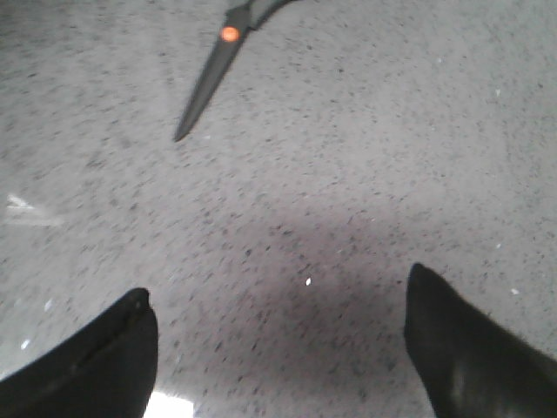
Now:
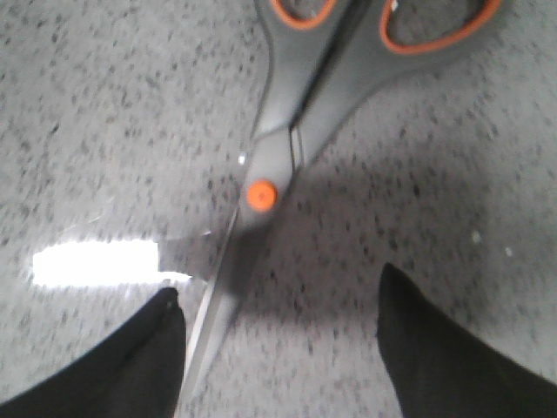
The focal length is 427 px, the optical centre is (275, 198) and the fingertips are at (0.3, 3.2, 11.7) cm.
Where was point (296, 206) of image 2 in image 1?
[248, 44]
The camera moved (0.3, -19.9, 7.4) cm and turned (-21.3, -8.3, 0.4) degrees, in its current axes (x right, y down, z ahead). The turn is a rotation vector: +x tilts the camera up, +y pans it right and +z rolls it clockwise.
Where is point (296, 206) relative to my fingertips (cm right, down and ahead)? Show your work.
In image 1: (248, 44)
Lens distortion: small
Corrected for the turn = (248, 44) rotated by (21.3, 8.3, -0.4) degrees = (310, -175)
Parallax in y = -175 - 206 = -381 px
Pixels from centre = -175 - 198 = -373 px
Depth = (focal length · move down - pixels from centre · move ahead) / parallax = (427 · (-19.9) - (-373) · 7.4) / (-381) = (-8497.3 - (-2760.2)) / (-381) = -5737.1 / (-381) = 15.1 cm
Right of the camera = (x - centre x) · depth / focal length = (296 - 275) · 15.1 / 427 = 0.7 cm
Down from the camera = (y - centre y) · depth / focal length = (206 - 198) · 15.1 / 427 = 0.3 cm
From the fingertips = (right, down, depth) - fingertips = (0.7, 0.3, 15.1) - (0.3, 3.2, 11.7) = (0.4, -2.9, 3.4) cm
Between the fingers? no
